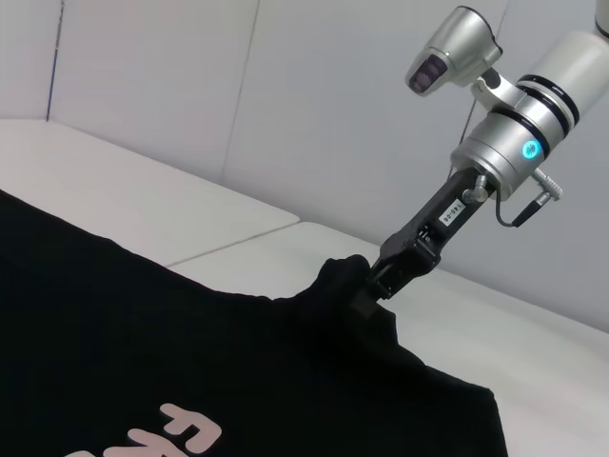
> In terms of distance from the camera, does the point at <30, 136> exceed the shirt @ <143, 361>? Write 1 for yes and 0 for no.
1
